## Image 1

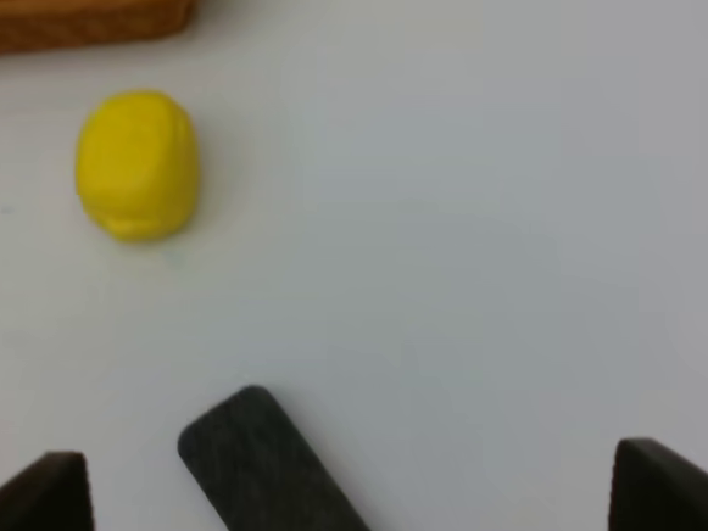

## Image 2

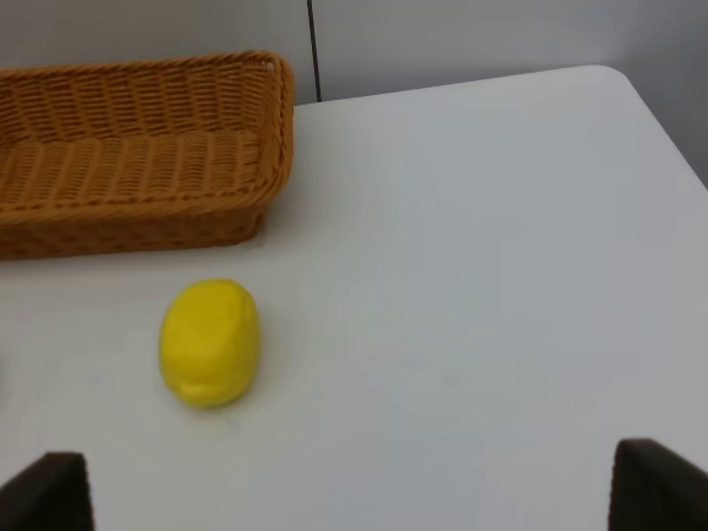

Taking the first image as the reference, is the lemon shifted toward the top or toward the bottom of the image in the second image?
Toward the bottom.
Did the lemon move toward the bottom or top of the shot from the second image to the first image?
Top.
